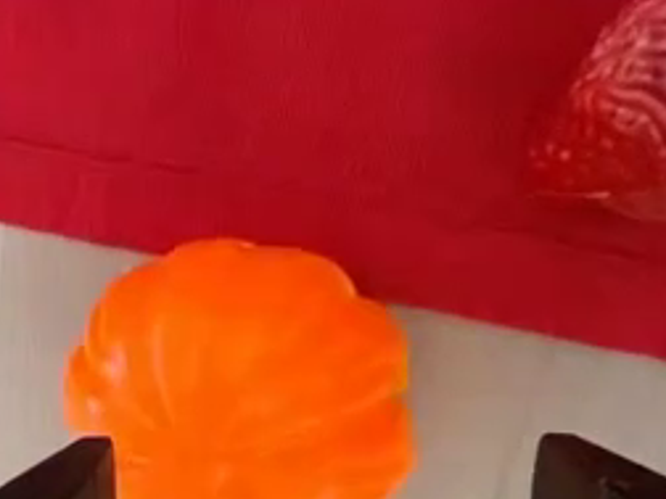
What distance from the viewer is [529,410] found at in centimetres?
13.6

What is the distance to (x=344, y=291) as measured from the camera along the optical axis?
0.389 ft

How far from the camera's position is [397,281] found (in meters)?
0.13

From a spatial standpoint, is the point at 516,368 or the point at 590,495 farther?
the point at 516,368

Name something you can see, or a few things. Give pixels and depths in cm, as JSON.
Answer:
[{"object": "ribbed orange pumpkin", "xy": [239, 410], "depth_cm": 10.7}]

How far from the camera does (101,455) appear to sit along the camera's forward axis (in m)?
0.10

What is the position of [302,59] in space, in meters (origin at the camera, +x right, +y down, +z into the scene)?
(-0.005, -0.028, 0.129)

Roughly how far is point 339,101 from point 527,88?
2.7 centimetres

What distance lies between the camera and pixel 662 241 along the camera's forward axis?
13.0cm

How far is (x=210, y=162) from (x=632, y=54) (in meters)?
0.06

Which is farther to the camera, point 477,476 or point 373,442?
point 477,476

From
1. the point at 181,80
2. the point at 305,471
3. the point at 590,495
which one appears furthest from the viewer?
the point at 181,80

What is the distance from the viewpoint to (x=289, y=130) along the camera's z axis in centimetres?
13.1

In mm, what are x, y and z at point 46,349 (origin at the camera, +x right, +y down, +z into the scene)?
(-48, 17, 138)

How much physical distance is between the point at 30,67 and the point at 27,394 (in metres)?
0.05

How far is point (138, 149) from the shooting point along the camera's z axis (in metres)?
0.13

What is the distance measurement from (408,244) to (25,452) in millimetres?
74

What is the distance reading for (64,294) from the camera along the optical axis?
13.7 centimetres
